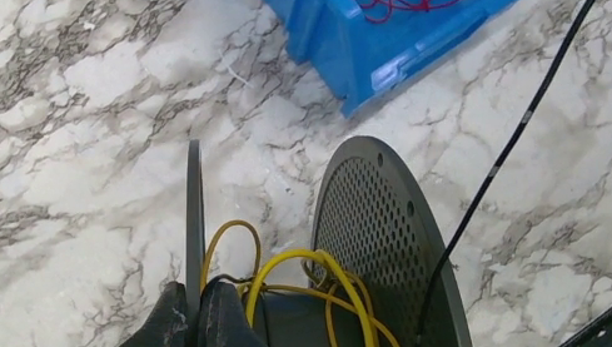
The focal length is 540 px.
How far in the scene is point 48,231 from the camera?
370 millimetres

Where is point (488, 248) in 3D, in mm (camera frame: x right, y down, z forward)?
(135, 58, 425)

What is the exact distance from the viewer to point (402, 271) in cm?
15.8

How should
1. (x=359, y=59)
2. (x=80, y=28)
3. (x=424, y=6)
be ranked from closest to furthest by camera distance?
(x=359, y=59) → (x=80, y=28) → (x=424, y=6)

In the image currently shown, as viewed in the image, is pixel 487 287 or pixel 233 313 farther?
pixel 487 287

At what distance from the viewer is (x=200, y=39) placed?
42.0 cm

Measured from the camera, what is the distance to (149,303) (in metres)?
0.373

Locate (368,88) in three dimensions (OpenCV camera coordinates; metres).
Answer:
(0.039, -0.054, 0.367)

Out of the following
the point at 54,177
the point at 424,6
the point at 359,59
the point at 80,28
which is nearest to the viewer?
the point at 359,59

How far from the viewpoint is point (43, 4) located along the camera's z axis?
40.4 centimetres

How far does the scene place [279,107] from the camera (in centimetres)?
42.0

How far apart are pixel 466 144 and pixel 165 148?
0.751 ft

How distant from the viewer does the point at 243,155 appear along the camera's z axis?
407 millimetres

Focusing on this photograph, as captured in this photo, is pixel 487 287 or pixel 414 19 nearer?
pixel 487 287

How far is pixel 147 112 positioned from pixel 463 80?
9.68 inches

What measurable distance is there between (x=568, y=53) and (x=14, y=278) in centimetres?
46.0

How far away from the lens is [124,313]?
36.8cm

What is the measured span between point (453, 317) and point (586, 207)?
0.359 meters

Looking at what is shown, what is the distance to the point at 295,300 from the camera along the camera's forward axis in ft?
0.619

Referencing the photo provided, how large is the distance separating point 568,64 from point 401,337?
1.254 feet

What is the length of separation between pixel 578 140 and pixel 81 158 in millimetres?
381

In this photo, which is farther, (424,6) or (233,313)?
(424,6)

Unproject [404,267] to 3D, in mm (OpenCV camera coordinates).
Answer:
(27, 27, 156)
